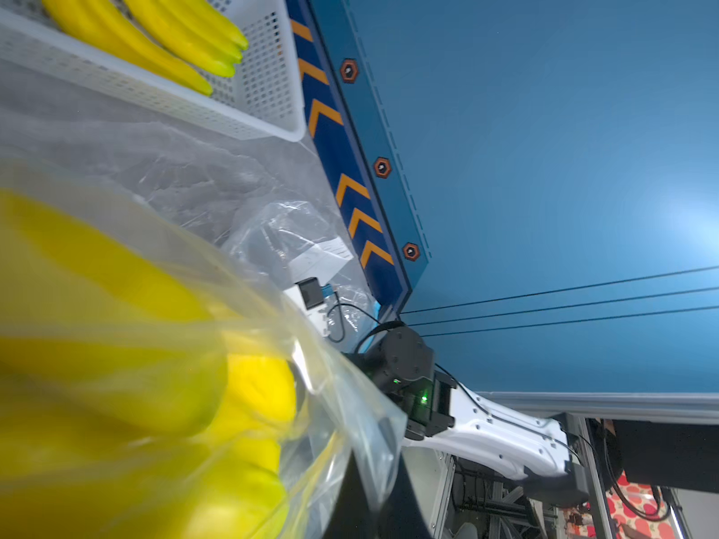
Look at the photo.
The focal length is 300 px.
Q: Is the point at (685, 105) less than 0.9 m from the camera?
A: yep
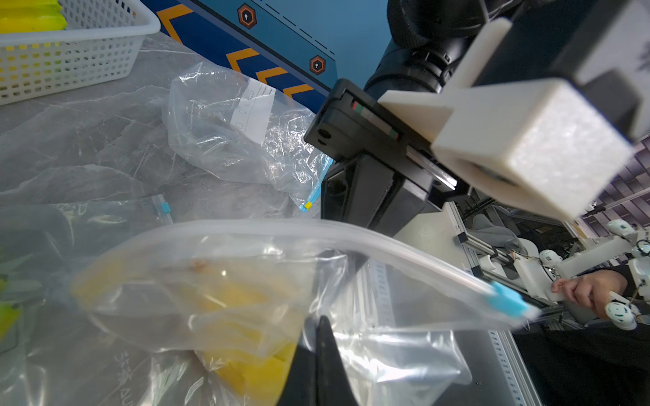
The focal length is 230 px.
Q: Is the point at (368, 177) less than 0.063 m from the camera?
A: nope
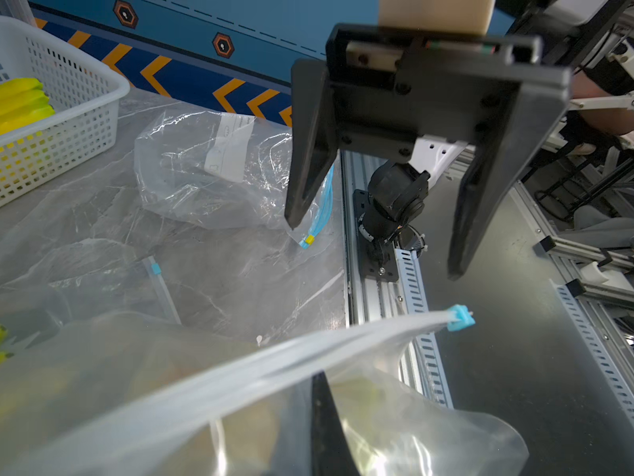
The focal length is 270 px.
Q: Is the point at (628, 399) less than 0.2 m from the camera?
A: nope
